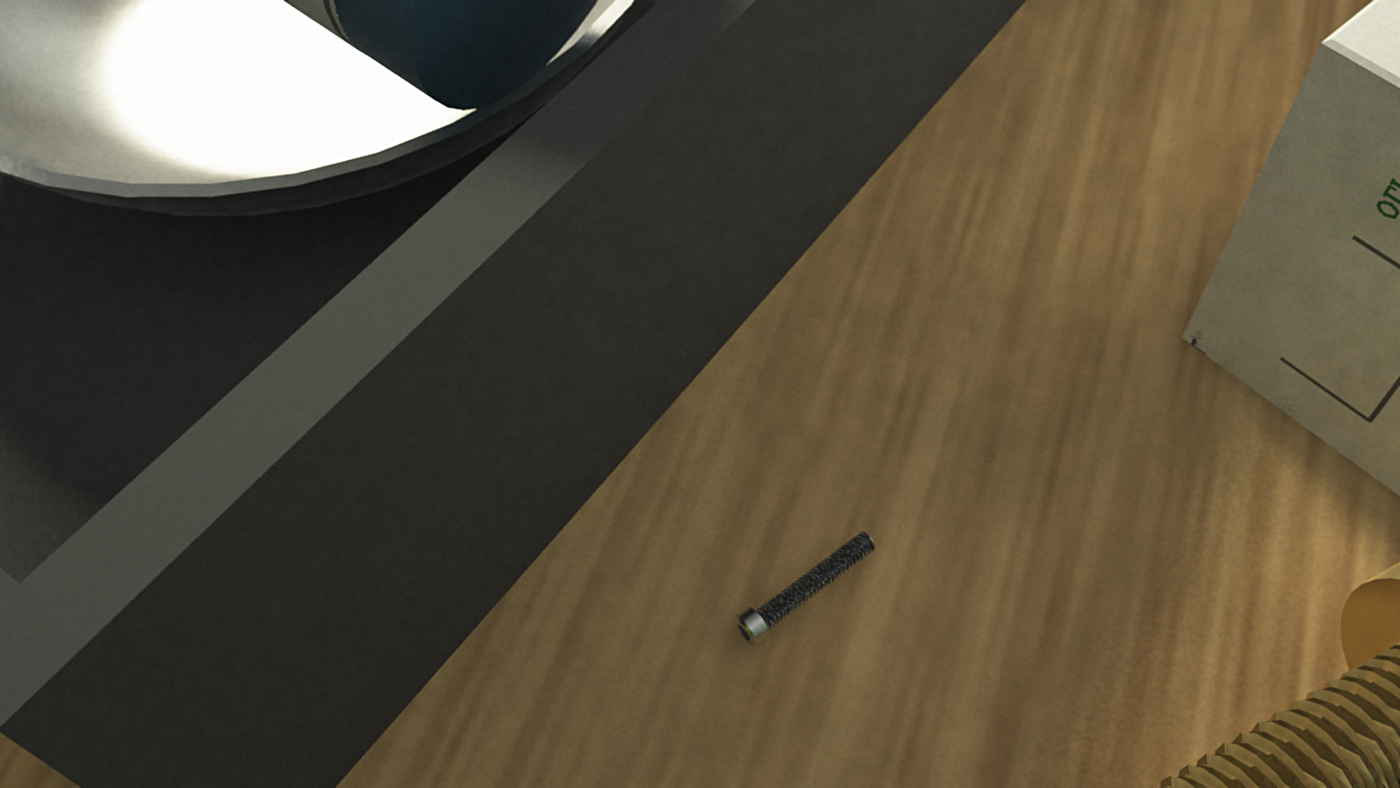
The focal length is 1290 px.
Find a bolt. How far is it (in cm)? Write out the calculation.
Pixel: (801, 590)
Endpoints: (741, 635), (871, 538)
Span in pixels = sqrt((871 - 741)**2 + (635 - 538)**2) = 162 px
True span ~ 2.8 cm
Distance from the camera = focal length * true span / span in pixels = 1290 * 2.8 / 162 = 22.3 cm
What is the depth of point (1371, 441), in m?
0.22
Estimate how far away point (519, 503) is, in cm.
20.7
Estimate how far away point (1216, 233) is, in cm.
25.8
